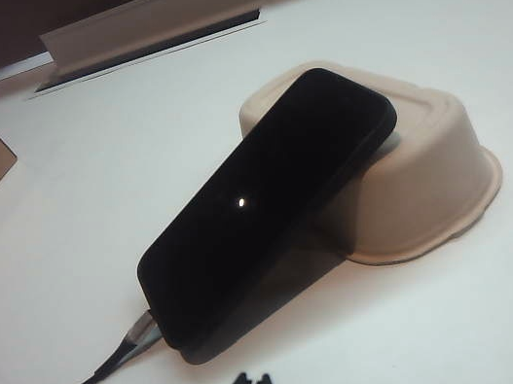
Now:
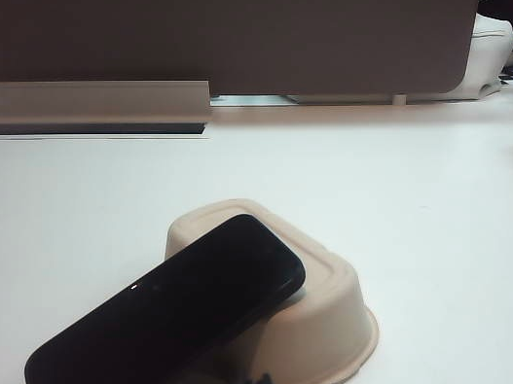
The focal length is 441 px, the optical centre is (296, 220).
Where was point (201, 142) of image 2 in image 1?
[258, 27]
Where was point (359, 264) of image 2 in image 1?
[463, 104]
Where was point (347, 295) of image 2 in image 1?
[452, 128]
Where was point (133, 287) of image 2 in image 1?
[214, 175]
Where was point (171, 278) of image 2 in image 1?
[249, 157]
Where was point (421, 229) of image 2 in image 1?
out of view
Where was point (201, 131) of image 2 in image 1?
[256, 17]
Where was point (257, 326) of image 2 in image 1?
[352, 186]
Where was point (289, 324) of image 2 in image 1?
[388, 175]
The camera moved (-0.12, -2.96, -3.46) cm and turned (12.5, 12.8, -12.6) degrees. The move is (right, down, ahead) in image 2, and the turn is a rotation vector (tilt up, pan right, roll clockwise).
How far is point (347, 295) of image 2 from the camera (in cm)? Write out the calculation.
In image 1: (452, 128)
Lens distortion: small
Corrected for the turn = (452, 128) rotated by (-12.5, -12.8, 12.6) degrees = (351, 251)
Disparity in y = 251 - 295 = -44 px
Pixels from centre = 251 - 220 = 31 px
Depth = (focal length * move down - pixels from centre * move ahead) / disparity = (441 * (-2.96) - 31 * (-3.46)) / (-44) = (-1305.36 - (-107.26)) / (-44) = -1198.1 / (-44) = 27.2 cm
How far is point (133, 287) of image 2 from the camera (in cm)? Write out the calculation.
In image 1: (214, 175)
Lens distortion: small
Corrected for the turn = (214, 175) rotated by (-12.5, -12.8, 12.6) degrees = (109, 242)
Disparity in y = 242 - 287 = -45 px
Pixels from centre = 242 - 220 = 22 px
Depth = (focal length * move down - pixels from centre * move ahead) / disparity = (441 * (-2.96) - 22 * (-3.46)) / (-45) = (-1305.36 - (-76.12)) / (-45) = -1229.24 / (-45) = 27.3 cm
